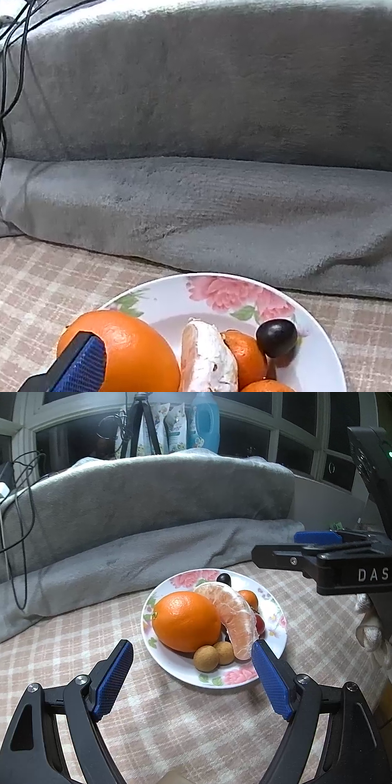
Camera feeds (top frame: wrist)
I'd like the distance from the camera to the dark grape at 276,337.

21.1 centimetres.

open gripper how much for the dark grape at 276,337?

2.4 centimetres.

